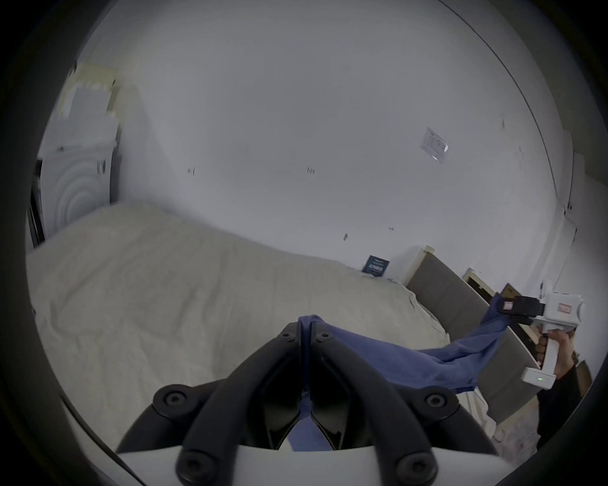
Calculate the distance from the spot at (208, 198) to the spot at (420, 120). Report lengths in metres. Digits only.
1.347
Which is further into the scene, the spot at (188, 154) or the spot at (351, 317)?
spot at (188, 154)
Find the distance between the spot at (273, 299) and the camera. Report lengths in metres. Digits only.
0.662
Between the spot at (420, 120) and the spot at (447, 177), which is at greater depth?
spot at (447, 177)
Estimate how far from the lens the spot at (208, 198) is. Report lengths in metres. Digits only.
0.935
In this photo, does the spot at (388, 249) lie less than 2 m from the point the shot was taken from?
yep
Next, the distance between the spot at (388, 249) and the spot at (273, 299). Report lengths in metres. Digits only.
0.863
